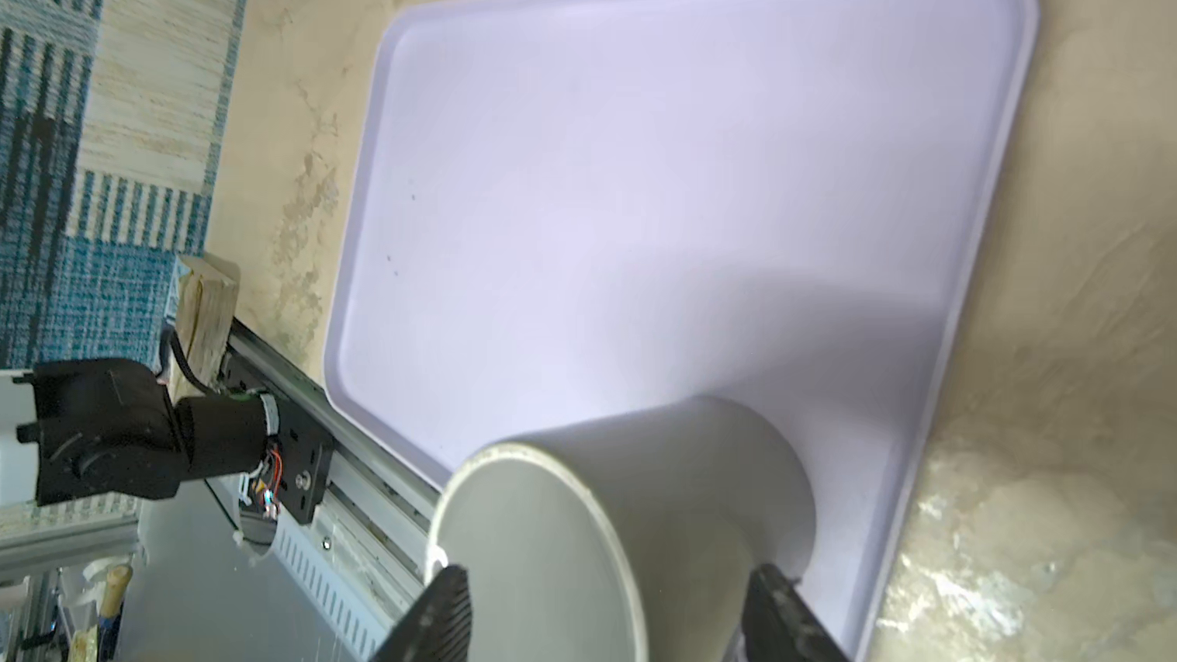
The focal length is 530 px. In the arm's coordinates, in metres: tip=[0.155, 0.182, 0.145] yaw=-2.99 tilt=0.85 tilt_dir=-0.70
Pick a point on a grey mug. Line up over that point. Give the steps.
Grey mug: at (676, 488)
Where the gripper would land: (675, 559)
Offset right in the image ~ -0.008 m
Offset up in the image ~ 0.011 m
Image right, in the arm's axes = (cos(yaw), sin(yaw)) = (cos(-2.99), sin(-2.99)) = (-0.989, -0.151)
Image up, in the arm's axes = (-sin(yaw), cos(yaw)) = (0.151, -0.989)
Move = offset right * image right + offset up * image up = -0.008 * (-0.989, -0.151) + 0.011 * (0.151, -0.989) = (0.010, -0.010) m
Target = tip + move = (0.155, 0.182) + (0.010, -0.010) = (0.165, 0.172) m
Length of the move = sqrt(0.010**2 + (-0.010)**2) = 0.014 m
Lined up before moving (within 0.02 m)? 0.014 < 0.02, so yes
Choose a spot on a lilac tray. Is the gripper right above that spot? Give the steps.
Lilac tray: at (676, 165)
Where the gripper would land: (675, 559)
Offset right in the image ~ -0.049 m
Offset up in the image ~ 0.127 m
Image right, in the arm's axes = (cos(yaw), sin(yaw)) = (cos(-2.99), sin(-2.99)) = (-0.989, -0.151)
Image up, in the arm's axes = (-sin(yaw), cos(yaw)) = (0.151, -0.989)
Move = offset right * image right + offset up * image up = -0.049 * (-0.989, -0.151) + 0.127 * (0.151, -0.989) = (0.068, -0.118) m
Target = tip + move = (0.155, 0.182) + (0.068, -0.118) = (0.223, 0.064) m
Length of the move = sqrt(0.068**2 + (-0.118)**2) = 0.136 m
Lined up (within 0.02 m)? 0.136 >= 0.02, so no
